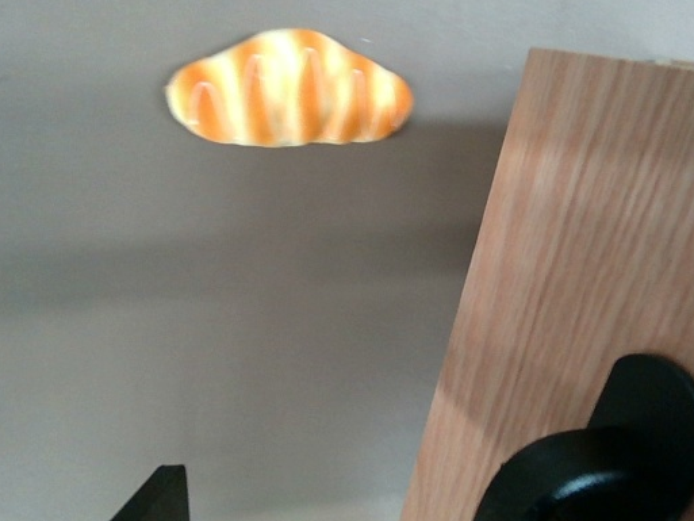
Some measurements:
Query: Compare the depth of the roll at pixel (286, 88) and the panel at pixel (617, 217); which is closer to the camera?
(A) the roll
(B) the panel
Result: B
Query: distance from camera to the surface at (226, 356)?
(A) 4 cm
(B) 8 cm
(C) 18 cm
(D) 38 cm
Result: D
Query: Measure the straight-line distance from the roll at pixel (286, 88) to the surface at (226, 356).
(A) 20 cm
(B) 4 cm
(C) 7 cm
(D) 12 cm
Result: A
